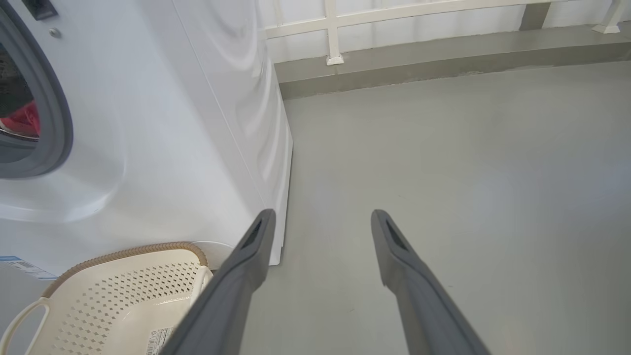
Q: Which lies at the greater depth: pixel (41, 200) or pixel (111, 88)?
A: pixel (41, 200)
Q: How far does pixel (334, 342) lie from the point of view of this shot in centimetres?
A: about 39.8 centimeters
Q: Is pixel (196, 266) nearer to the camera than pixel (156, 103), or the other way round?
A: pixel (156, 103)
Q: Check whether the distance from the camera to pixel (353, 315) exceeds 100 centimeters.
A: no
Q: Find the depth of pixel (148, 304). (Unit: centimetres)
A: about 48.3 centimeters
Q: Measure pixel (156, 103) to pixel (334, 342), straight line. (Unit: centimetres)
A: about 41.5 centimeters
